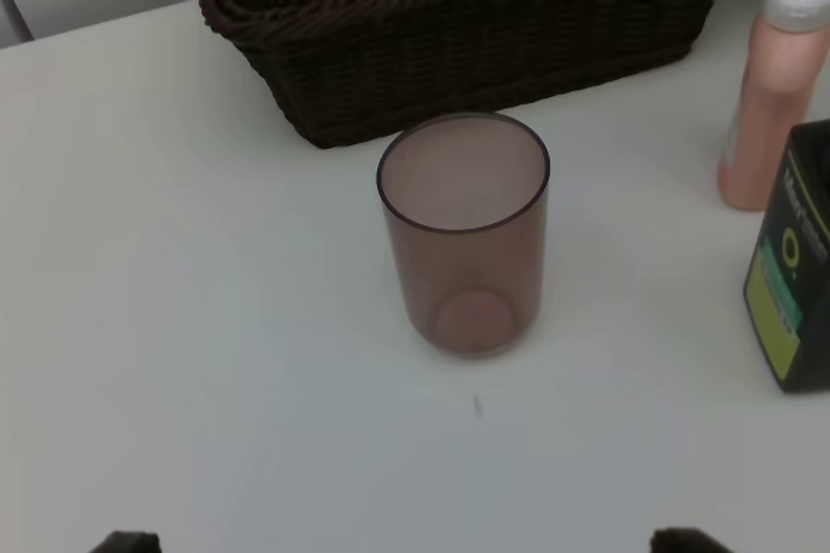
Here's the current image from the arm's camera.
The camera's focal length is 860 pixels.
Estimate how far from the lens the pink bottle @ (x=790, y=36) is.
14 inches.
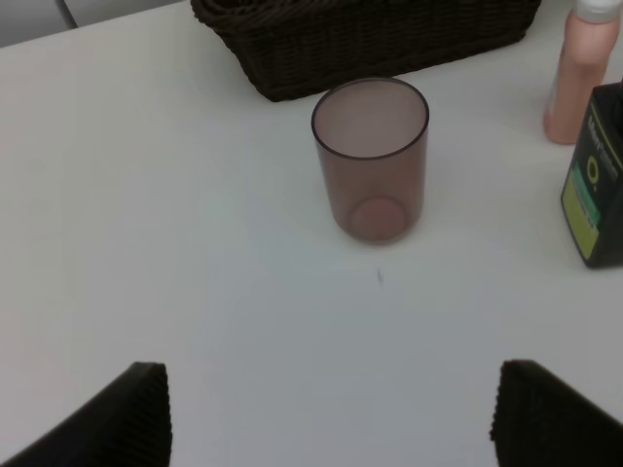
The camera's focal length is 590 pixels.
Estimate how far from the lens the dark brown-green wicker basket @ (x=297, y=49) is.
17 inches.
